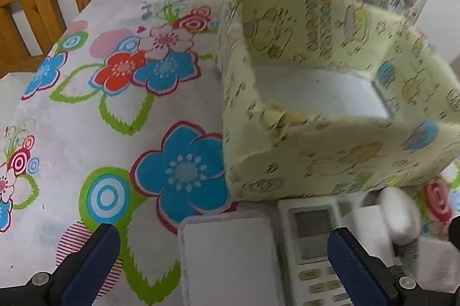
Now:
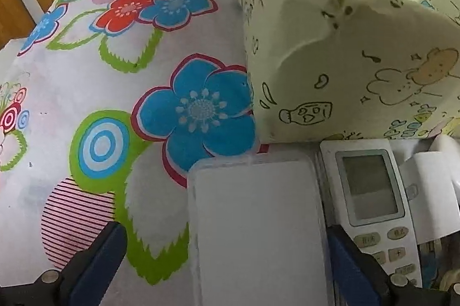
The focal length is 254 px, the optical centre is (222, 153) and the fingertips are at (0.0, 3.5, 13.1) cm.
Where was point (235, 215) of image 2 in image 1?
[212, 257]
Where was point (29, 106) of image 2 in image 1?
[37, 153]
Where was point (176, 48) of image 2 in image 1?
[165, 113]
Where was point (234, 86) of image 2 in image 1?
[212, 152]
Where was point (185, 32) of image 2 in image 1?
[173, 98]
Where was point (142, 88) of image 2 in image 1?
[138, 150]
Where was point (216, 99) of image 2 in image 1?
[198, 163]
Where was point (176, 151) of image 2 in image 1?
[167, 205]
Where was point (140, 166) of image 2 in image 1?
[139, 215]
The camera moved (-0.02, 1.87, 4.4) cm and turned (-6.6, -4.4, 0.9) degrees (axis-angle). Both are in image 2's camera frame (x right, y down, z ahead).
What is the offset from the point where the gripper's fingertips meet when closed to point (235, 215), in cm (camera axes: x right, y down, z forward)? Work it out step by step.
Match in image 1: (212, 257)
Lens distortion: small
Corrected for the turn = (212, 257) rotated by (6.6, 4.4, -0.9) degrees = (233, 224)
Shift in y = 224 − 215 = 9 px, too small to triangulate
Estimated depth ≈ 10.3 cm
Right of the camera = (x − centre x) × depth / focal length = (235 − 222) × 10.3 / 254 = 0.5 cm
Down from the camera = (y − centre y) × depth / focal length = (215 − 153) × 10.3 / 254 = 2.5 cm
Offset = (right, down, depth) − fingertips = (0.5, 2.5, 10.3) − (0.0, 3.5, 13.1) = (0.5, -1.0, -2.8) cm
Would closing now pinch that exact spot? maybe
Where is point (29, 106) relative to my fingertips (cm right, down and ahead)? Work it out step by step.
Match in image 1: (37, 153)
Lens distortion: too large to triangulate
Estimated depth ≈ 16.2 cm
Right of the camera ≈ -15.9 cm
Down from the camera ≈ -3.9 cm
Offset = (right, down, depth) − fingertips = (-15.9, -3.9, 16.2) − (0.0, 3.5, 13.1) = (-15.9, -7.4, 3.1) cm
Would closing now pinch that exact spot? no
